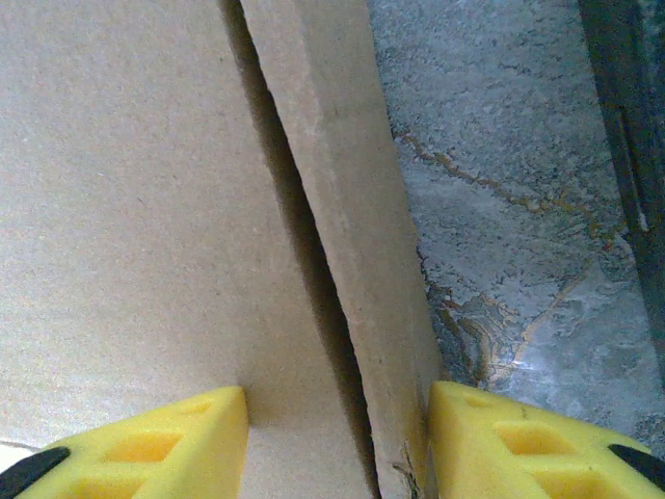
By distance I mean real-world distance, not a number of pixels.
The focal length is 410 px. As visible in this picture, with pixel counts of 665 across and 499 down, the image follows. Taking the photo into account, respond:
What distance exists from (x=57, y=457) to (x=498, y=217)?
10.4cm

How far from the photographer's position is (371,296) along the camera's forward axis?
83mm

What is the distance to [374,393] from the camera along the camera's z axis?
87 millimetres

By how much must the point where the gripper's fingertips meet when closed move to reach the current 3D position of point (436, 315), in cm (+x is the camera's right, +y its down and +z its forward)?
(3.0, -1.6, 3.0)

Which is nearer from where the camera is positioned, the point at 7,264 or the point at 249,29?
the point at 249,29

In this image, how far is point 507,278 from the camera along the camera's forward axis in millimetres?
110

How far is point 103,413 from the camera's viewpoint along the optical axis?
0.469 ft

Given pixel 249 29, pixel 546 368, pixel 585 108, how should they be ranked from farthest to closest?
pixel 546 368 → pixel 585 108 → pixel 249 29

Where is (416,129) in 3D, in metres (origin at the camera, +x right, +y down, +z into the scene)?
(0.021, -0.031, 0.105)

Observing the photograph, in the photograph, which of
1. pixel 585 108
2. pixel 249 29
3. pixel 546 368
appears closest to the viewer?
pixel 249 29

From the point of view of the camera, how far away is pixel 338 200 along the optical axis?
75 millimetres

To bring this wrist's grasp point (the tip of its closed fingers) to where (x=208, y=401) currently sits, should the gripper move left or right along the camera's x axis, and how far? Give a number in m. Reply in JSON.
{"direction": "left", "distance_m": 0.027}

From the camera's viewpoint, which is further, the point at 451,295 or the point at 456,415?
the point at 451,295

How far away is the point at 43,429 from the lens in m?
0.170

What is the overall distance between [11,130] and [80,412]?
0.105 m

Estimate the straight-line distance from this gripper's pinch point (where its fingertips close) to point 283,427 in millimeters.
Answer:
24

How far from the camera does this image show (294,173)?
0.269ft

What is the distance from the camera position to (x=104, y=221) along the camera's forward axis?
10.3cm

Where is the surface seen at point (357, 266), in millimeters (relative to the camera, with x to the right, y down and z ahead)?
(5, 3, 79)

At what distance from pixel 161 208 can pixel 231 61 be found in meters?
0.038

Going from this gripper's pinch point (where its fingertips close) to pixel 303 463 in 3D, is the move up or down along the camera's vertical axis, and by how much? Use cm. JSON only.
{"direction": "down", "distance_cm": 2.4}

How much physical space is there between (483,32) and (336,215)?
0.057 m

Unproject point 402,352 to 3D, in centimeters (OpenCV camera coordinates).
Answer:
(1.6, 2.4, 9.6)

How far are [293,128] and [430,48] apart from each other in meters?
0.047

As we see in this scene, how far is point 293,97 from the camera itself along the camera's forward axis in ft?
0.234

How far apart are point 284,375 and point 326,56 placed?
0.072 m

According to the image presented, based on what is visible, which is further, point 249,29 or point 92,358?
point 92,358
